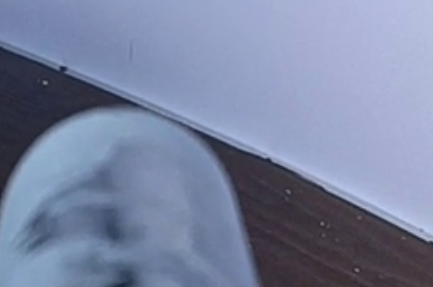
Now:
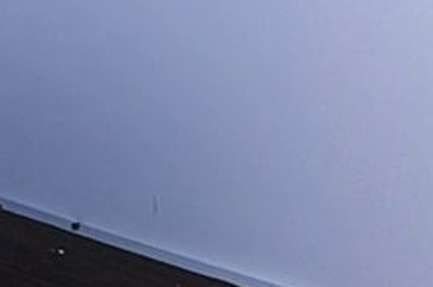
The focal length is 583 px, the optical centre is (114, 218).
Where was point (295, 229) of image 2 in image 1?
[244, 84]
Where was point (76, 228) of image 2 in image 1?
[63, 69]
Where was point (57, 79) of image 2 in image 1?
out of view
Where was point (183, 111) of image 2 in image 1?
out of view
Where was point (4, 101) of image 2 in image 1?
out of view
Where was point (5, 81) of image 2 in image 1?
out of view
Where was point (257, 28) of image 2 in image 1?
out of view
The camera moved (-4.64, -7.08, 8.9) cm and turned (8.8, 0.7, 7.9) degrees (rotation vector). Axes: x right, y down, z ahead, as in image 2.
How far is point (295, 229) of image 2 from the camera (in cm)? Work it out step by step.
In image 1: (244, 84)
Lens distortion: too large to triangulate
Depth ≈ 48.0 cm
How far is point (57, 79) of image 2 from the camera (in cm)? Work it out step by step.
In image 1: out of view, so can't triangulate
Depth ≈ 54.0 cm
